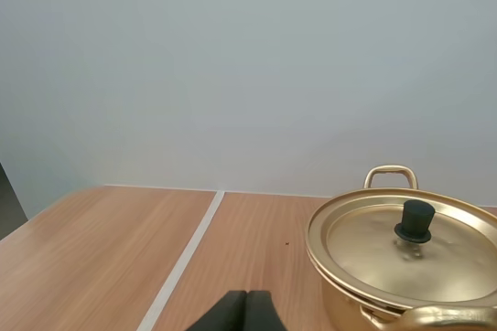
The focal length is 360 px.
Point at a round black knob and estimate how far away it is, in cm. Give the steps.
Position in the image: (419, 212)
Edges: (410, 242), (420, 200)
Size in the image = sqrt((420 - 410)**2 + (242 - 200)**2) = 43 px
True size ~ 3.3 cm
Distance from the camera = focal length * true size / size in the image = 360 * 3.3 / 43 = 27.6 cm
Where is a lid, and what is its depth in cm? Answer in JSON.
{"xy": [443, 251], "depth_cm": 26.2}
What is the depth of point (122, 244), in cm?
39.4
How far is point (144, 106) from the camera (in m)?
0.459
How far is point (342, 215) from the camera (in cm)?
32.2
